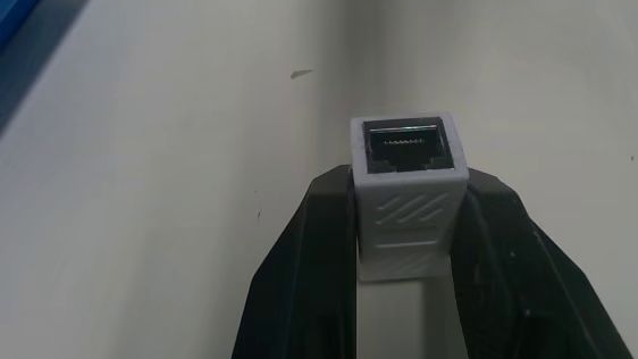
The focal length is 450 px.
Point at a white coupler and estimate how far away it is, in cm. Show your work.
Location: (410, 161)
Edges: (356, 200), (464, 193)
Size in the image = √((464 - 356)² + (200 - 193)²) = 108 px
True size ≈ 2.0 cm
Depth = focal length · true size / size in the image = 450 · 2.0 / 108 = 8.3 cm
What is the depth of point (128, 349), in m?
0.099
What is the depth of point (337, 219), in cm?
7.2
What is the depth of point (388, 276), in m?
0.097
